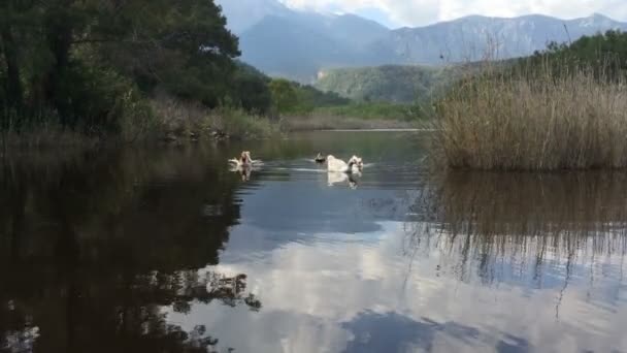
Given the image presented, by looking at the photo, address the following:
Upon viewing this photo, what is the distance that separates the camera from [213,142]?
23578mm

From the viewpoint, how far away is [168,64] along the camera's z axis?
28.4m

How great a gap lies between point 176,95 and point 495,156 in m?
24.5

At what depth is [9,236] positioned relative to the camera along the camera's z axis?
501 cm

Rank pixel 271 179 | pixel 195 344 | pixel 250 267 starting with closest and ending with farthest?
pixel 195 344
pixel 250 267
pixel 271 179

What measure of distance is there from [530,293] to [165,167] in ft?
29.0

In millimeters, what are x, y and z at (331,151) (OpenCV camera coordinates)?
(507, -710, 18359)

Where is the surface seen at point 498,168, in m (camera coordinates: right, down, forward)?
(2.75, -0.11, 9.70)

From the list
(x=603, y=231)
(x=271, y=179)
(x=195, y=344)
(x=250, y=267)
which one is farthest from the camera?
(x=271, y=179)

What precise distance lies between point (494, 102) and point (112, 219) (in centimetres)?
578

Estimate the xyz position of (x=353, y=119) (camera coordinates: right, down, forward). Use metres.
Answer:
(3.62, -5.22, 59.59)

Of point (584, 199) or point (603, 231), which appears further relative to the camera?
point (584, 199)

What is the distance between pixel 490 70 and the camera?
9.67m

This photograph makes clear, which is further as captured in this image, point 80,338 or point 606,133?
point 606,133

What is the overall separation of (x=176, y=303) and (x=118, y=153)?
41.8ft

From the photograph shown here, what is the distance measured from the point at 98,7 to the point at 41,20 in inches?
104

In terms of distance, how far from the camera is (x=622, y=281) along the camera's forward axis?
3854mm

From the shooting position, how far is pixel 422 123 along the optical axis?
34.9 ft

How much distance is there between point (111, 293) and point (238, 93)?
4176 cm

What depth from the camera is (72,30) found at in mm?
18328

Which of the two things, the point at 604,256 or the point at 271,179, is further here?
the point at 271,179

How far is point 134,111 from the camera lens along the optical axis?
67.5ft

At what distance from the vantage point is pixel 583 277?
3.92 meters
